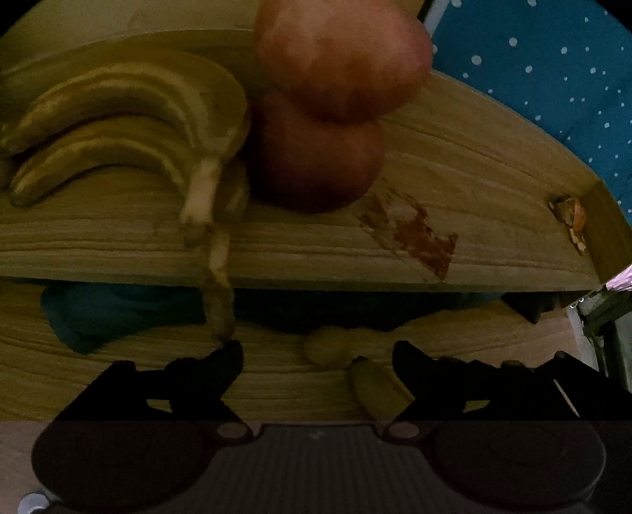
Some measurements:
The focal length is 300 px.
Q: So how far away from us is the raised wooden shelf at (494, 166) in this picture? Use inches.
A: 8.0 in
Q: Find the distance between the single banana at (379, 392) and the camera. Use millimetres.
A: 153 mm
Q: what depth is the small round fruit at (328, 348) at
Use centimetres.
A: 16.3 cm
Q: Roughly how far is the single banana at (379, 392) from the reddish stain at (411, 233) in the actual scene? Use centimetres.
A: 9.0 cm
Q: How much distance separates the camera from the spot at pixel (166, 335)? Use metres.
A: 0.158 m
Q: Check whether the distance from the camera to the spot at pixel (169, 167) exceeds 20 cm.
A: No
